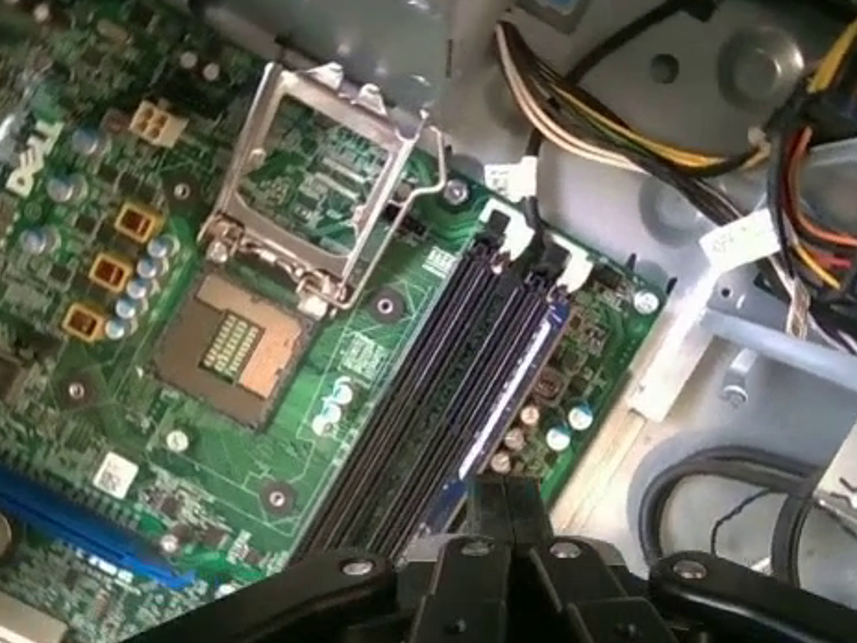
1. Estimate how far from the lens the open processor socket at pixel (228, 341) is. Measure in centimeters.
24.0 centimeters
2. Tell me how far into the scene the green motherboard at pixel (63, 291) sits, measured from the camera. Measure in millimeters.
237 millimeters
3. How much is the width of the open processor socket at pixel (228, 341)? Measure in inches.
1.6 inches
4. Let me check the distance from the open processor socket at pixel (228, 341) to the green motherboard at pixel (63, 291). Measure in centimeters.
5.6 centimeters
